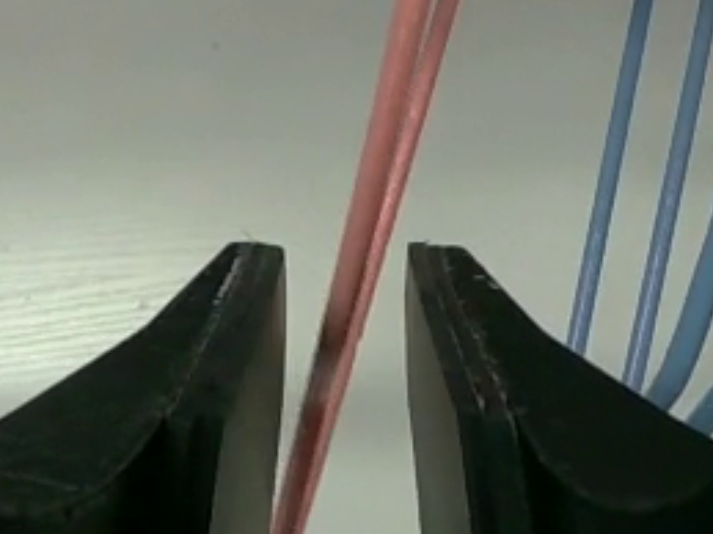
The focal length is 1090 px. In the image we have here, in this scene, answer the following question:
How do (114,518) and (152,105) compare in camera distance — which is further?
(152,105)

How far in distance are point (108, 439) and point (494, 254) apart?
1.418 feet

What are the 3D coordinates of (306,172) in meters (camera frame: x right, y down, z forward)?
(-0.024, -0.046, 0.516)

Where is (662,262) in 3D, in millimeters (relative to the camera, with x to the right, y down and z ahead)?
(135, -3, 485)

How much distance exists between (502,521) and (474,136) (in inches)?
17.69

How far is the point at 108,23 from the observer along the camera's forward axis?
21.05 inches

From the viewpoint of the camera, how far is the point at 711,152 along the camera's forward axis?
511 mm

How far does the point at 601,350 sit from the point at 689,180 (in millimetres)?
91

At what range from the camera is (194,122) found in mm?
523

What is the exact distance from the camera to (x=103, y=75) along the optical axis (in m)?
0.53

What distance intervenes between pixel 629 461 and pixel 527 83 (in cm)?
46.3

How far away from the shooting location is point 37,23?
53.6cm

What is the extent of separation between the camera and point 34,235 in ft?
1.68

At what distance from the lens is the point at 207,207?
513 mm

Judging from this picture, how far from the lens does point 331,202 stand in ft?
1.68

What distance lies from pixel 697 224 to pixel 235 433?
1.447ft

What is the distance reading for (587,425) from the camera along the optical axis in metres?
0.08

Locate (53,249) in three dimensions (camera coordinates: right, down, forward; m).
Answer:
(-0.142, -0.009, 0.511)

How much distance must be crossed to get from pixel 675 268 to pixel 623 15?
0.13 meters
